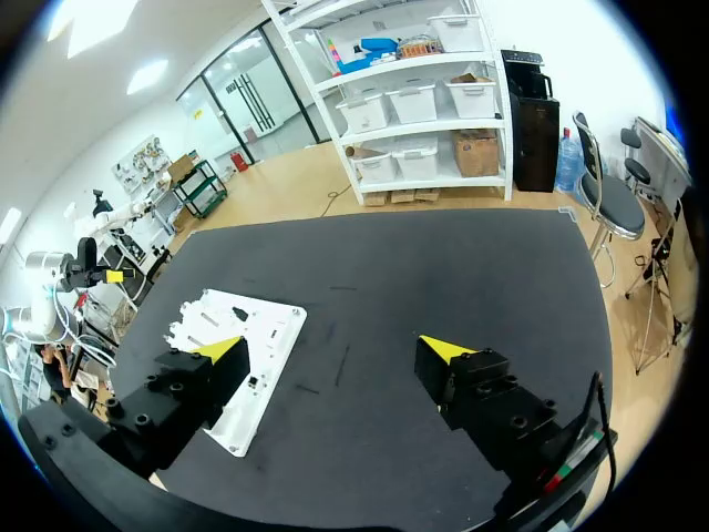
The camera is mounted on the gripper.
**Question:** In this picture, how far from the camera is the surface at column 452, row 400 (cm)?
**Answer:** Roughly 7.0 centimetres

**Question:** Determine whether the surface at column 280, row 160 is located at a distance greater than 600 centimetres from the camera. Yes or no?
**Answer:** No

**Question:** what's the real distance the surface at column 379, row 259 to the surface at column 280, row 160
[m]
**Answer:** Roughly 3.313 metres

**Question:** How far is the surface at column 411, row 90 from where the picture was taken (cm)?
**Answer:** Roughly 98.9 centimetres

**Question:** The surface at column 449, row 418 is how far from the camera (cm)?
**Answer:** Roughly 6.9 centimetres

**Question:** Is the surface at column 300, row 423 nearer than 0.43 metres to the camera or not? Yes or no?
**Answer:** Yes

